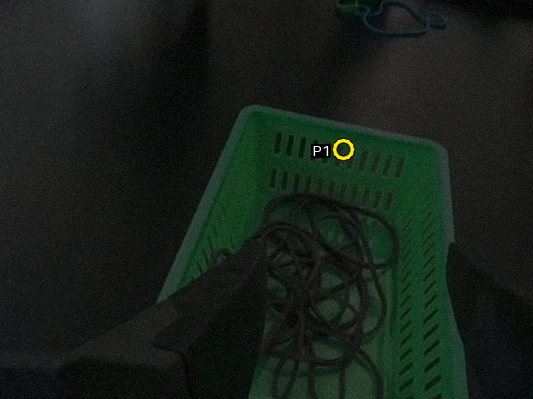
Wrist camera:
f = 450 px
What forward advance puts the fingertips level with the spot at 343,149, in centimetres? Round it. 14 centimetres
